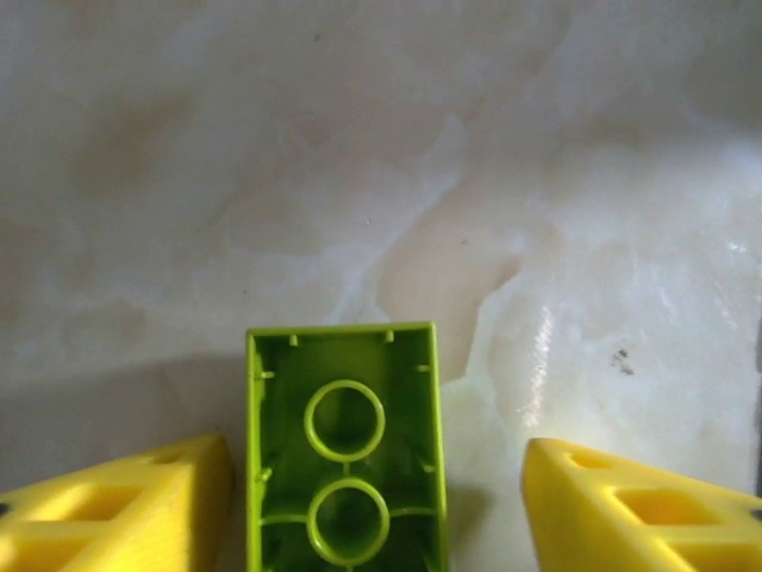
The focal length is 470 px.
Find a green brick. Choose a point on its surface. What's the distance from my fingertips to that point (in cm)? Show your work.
Where the fingertips would meet: at (377, 461), depth: about 9.4 cm
Green brick: at (345, 479), depth: about 7.7 cm
Ahead = object depth - fingertip depth = 7.7 - 9.4 = -1.7 cm
Right of the fingertips: about -0.5 cm
Down from the fingertips: about -0.3 cm
Total distance = sqrt(ahead^2 + right^2 + down^2) = sqrt((-1.7)^2 + (-0.5)^2 + (-0.3)^2) = 1.8 cm
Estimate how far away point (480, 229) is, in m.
0.105
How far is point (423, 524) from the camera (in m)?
0.082
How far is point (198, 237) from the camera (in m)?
0.103
